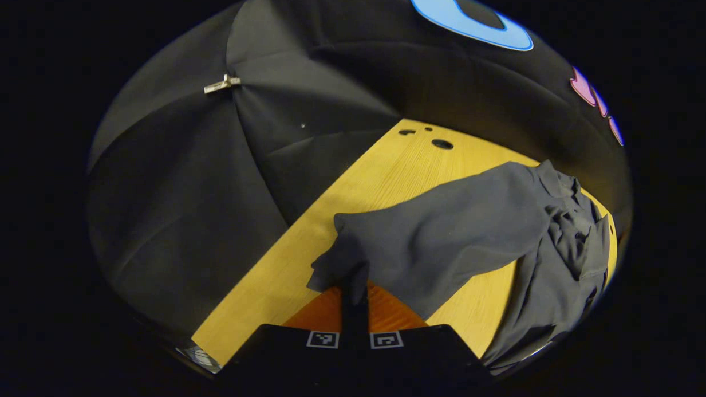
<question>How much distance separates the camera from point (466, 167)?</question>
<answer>The camera is separated from point (466, 167) by 32.2 cm.</answer>
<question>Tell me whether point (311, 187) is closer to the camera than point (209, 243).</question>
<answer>nope</answer>
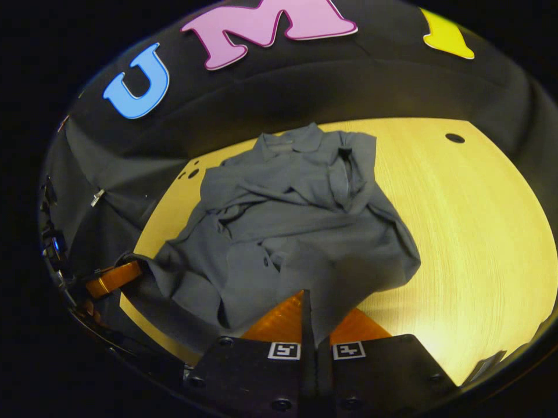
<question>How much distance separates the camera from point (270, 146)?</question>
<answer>The camera is separated from point (270, 146) by 53.1 cm.</answer>
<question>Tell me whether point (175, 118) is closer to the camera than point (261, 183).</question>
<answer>nope</answer>
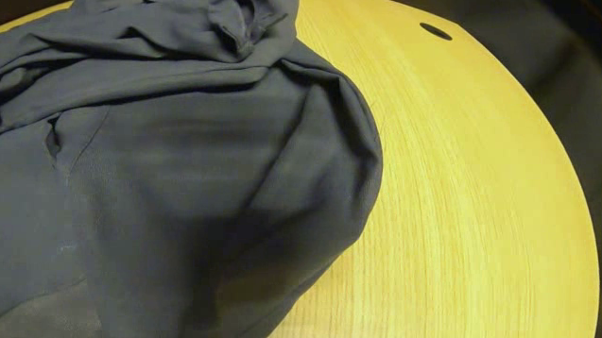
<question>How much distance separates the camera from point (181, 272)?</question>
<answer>The camera is separated from point (181, 272) by 13.0 cm.</answer>
